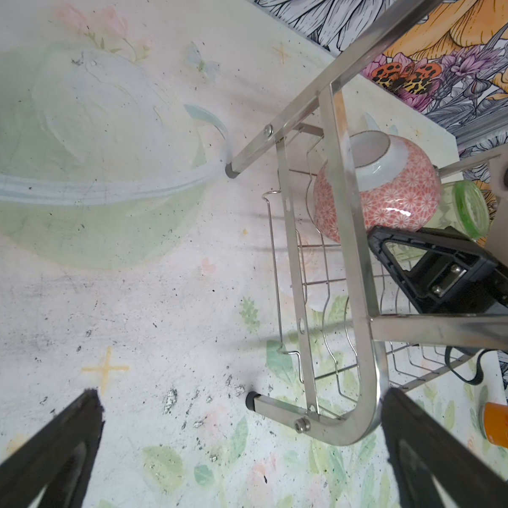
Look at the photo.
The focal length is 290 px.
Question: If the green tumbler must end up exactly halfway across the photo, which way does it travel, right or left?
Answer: Left

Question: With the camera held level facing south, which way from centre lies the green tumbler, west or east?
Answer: West

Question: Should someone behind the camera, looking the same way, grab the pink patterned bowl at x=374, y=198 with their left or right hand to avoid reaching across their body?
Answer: Right

